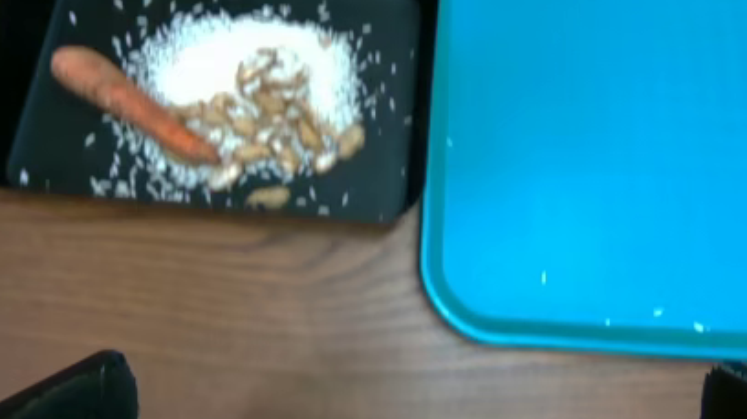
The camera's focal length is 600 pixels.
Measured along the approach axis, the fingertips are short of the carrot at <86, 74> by 28 centimetres.
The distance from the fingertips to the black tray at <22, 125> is 38 centimetres.
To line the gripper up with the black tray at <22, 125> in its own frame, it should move 25 centimetres left and 6 centimetres down.
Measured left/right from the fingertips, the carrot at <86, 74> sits 20 centimetres left.
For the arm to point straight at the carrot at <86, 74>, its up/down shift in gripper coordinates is 3 centimetres down.
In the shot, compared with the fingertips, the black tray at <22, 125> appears higher.
